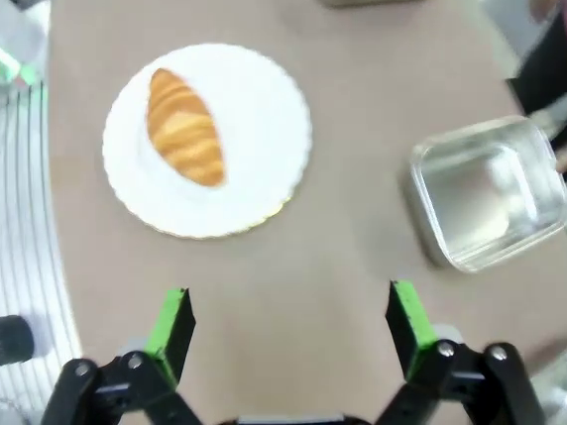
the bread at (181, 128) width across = 6.4 centimetres
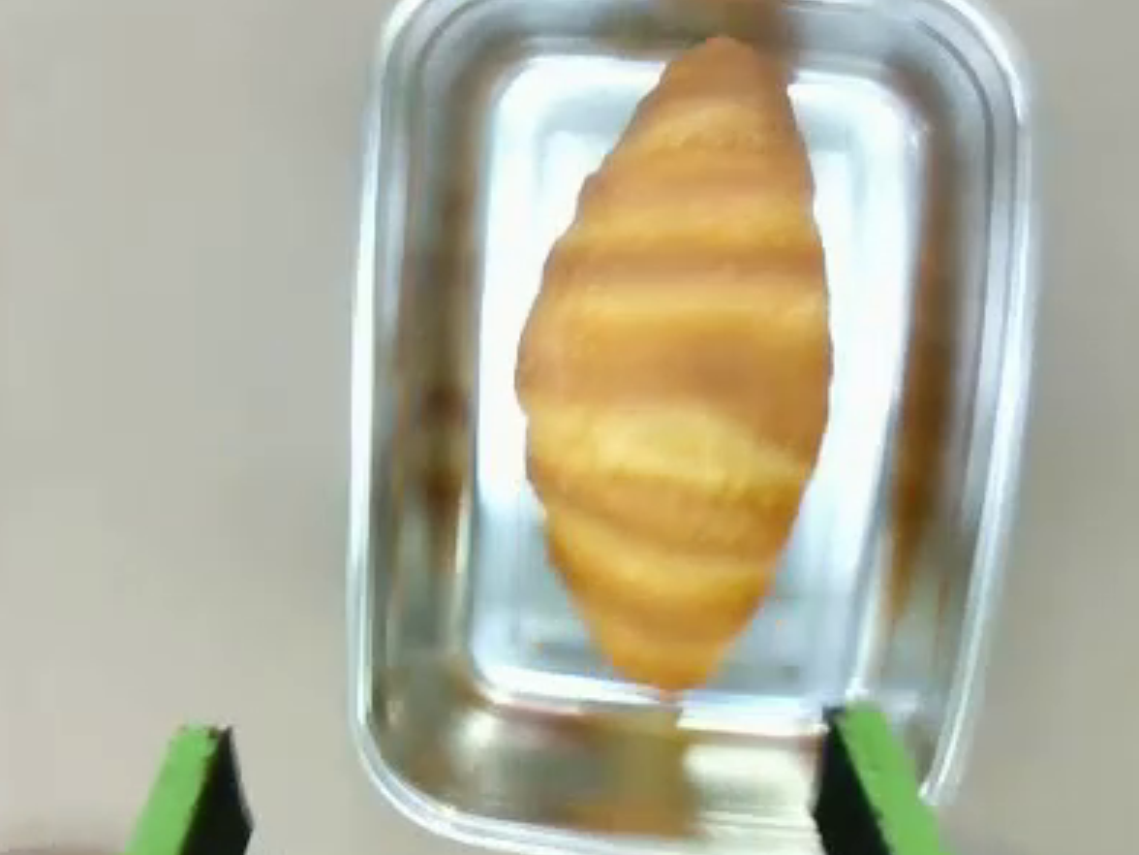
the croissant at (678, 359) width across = 6.4 centimetres
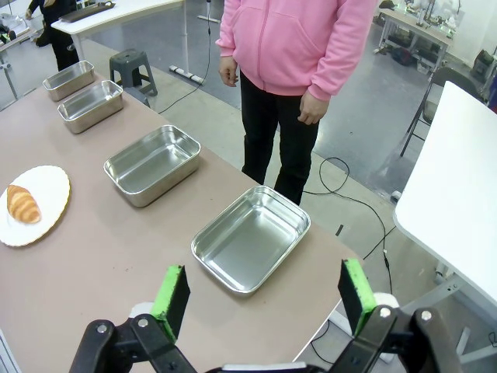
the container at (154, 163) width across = 18.7 centimetres
